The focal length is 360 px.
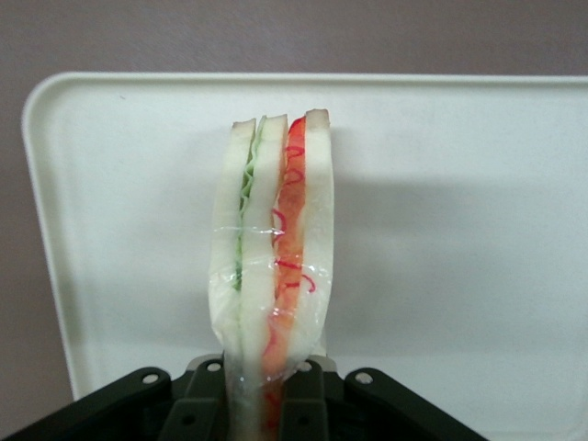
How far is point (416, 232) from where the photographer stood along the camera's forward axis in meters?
0.227

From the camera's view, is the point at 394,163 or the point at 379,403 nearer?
the point at 379,403

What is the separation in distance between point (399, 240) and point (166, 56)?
0.177 m

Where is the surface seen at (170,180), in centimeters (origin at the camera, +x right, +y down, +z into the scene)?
(-7.7, -2.8, 21.8)

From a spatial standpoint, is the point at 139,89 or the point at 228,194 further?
the point at 139,89

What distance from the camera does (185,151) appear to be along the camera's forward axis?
21.4 centimetres

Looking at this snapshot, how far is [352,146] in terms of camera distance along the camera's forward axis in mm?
213

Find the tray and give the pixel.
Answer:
[459,229]

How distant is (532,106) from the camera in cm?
20.7

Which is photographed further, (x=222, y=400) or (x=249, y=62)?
(x=249, y=62)

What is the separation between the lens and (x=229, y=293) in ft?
0.384

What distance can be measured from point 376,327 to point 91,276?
19.5 cm

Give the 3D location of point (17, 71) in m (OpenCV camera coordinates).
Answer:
(-0.160, -0.089, 0.204)

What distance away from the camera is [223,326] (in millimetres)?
114

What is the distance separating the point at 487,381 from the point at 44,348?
1.045 ft

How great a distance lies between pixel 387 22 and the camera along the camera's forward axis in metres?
0.196

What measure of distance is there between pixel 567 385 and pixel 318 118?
27.2cm

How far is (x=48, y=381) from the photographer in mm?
258
